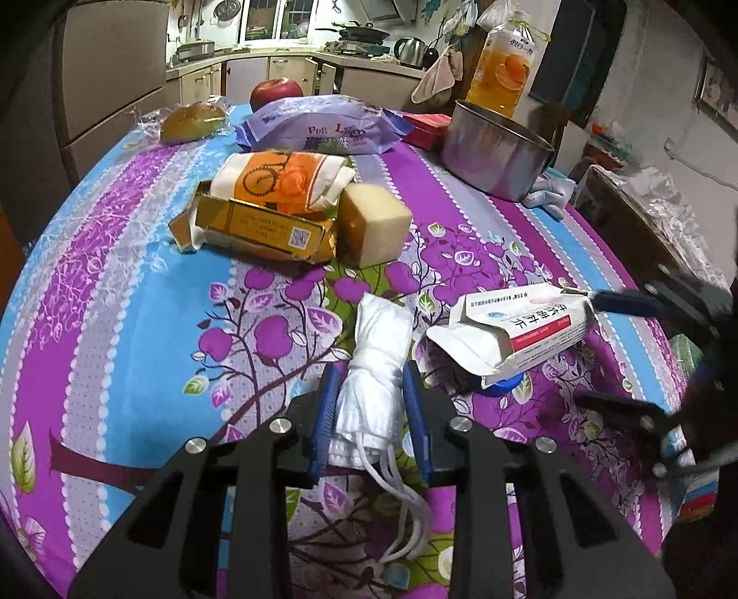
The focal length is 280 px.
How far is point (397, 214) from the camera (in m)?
0.159
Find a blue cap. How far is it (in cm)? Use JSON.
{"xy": [505, 385], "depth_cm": 13.6}
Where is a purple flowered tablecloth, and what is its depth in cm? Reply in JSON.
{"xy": [139, 295], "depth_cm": 13.2}
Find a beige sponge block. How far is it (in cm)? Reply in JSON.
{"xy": [374, 226], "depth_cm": 15.4}
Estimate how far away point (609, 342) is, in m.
0.193
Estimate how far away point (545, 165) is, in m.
0.278
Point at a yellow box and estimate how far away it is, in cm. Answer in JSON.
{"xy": [263, 230], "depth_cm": 14.8}
